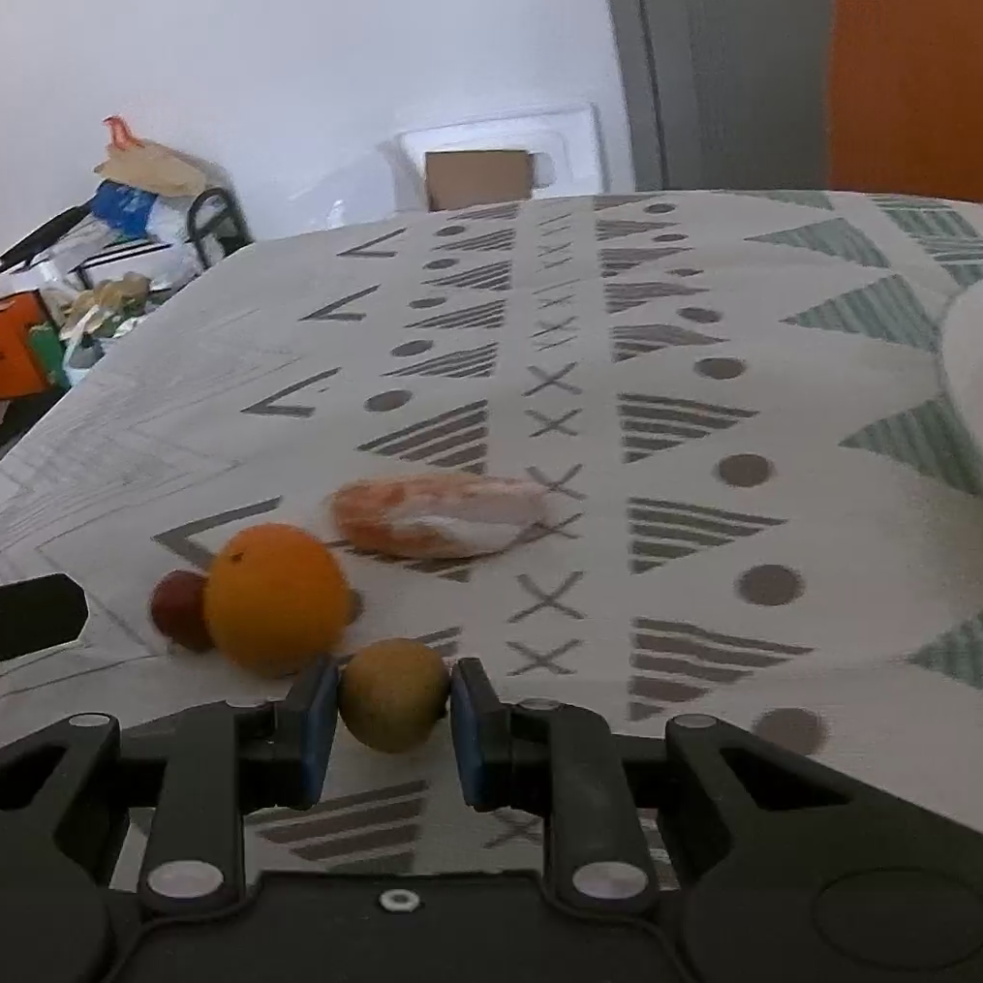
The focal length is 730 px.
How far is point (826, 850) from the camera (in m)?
0.054
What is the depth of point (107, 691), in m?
0.211
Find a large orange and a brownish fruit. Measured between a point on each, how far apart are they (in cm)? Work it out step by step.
Large orange: at (279, 599), depth ≈ 18.6 cm
Brownish fruit: at (176, 608), depth ≈ 20.8 cm
Difference in the image plane ≈ 3.6 cm
Depth difference = 20.8 - 18.6 = 2.2 cm
Total distance = sqrt(difference in the image plane^2 + depth difference^2) = sqrt(3.6^2 + 2.2^2) = 4.2 cm
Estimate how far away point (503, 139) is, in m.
1.495
